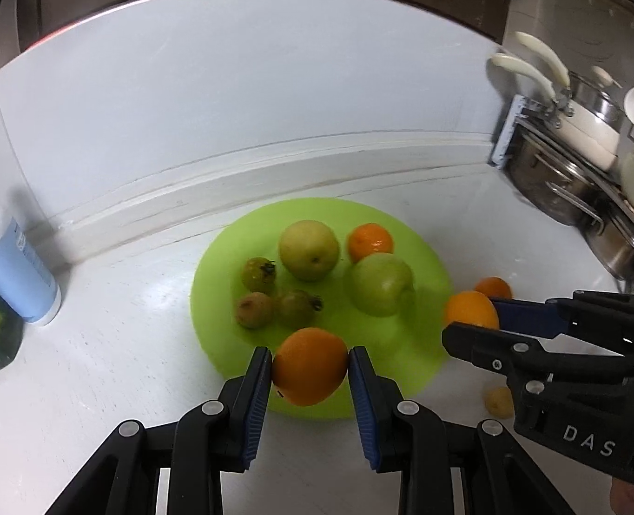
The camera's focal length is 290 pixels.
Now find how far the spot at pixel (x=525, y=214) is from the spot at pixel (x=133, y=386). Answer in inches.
22.0 inches
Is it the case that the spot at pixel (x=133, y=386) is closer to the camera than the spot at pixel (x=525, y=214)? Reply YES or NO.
YES
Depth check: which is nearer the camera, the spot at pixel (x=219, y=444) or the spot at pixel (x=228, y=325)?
The spot at pixel (x=219, y=444)
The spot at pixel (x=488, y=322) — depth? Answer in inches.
5.1 inches
